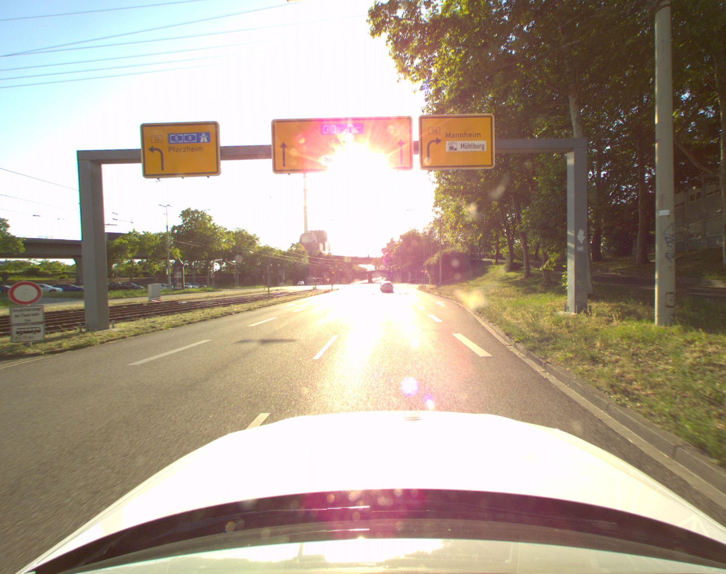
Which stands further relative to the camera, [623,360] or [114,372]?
[114,372]

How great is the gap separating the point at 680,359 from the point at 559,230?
36.9 feet

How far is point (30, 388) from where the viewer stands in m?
5.91

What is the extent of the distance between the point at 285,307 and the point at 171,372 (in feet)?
54.8

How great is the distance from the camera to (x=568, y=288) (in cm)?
1101

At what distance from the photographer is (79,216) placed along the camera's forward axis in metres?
11.8

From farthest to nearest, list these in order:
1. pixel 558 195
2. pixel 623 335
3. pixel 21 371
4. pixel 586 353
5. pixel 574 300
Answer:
pixel 558 195, pixel 574 300, pixel 21 371, pixel 623 335, pixel 586 353

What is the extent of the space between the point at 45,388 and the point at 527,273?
33.1 meters

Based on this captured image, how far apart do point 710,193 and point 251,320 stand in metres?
32.5

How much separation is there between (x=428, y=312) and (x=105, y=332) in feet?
40.7

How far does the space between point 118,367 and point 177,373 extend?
185 cm

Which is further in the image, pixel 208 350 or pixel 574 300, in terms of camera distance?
pixel 574 300

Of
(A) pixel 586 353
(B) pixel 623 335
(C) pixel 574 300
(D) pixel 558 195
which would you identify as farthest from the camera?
(D) pixel 558 195

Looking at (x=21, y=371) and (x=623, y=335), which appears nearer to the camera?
(x=623, y=335)

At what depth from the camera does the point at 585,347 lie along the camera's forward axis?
18.7 ft

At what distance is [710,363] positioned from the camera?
14.7 ft

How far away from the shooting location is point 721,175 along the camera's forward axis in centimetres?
1545

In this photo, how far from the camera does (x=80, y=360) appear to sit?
8.22 meters

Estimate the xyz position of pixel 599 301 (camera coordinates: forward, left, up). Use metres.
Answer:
(11.99, -8.77, -0.51)

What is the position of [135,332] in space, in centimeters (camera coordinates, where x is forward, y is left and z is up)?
(1246, 773, -153)

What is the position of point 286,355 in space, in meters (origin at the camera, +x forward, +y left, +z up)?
(7.40, 1.58, -1.41)

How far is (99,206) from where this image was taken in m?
12.1

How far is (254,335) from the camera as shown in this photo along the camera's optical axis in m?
10.4
